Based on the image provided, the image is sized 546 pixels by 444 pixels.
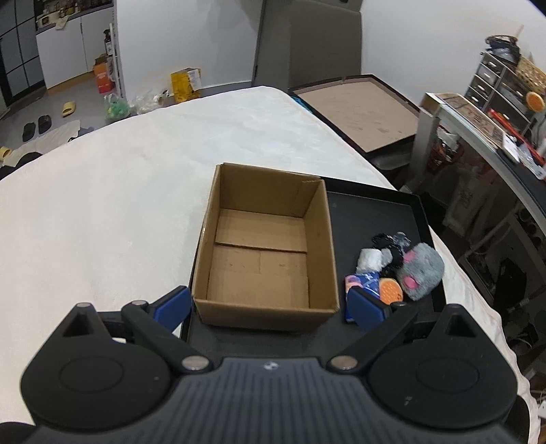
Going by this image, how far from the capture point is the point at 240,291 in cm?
32.3

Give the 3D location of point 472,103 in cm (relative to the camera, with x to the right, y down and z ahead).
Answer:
(55.2, -33.8, 46.6)

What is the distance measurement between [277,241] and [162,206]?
0.20m

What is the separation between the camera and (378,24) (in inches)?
26.96

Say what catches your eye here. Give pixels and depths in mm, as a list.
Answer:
- open cardboard box (263, 253): 359 mm
- white bed cover (137, 171): 444 mm
- mouse (421, 270): 318 mm
- black tray (372, 212): 444 mm

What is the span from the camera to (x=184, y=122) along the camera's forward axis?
1.813 feet

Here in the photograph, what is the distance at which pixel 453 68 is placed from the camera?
0.55 metres

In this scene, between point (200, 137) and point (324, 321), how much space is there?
0.45 m

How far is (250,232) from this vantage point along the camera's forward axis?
37.4cm

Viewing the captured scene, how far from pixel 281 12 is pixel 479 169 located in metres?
1.28

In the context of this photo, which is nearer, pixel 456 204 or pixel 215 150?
pixel 215 150

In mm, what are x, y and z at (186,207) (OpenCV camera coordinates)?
(-139, -33, 407)

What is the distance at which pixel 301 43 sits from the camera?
25.75 inches

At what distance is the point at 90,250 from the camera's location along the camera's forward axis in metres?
0.33

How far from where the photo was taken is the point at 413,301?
353 millimetres

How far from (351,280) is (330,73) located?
790mm

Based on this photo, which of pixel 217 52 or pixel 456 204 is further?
pixel 217 52

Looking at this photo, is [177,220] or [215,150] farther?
[215,150]
